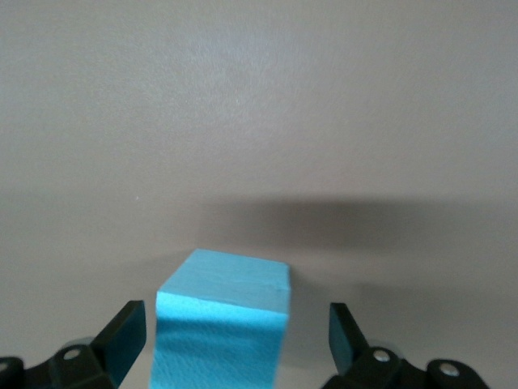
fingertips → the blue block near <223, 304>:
3.0 centimetres.
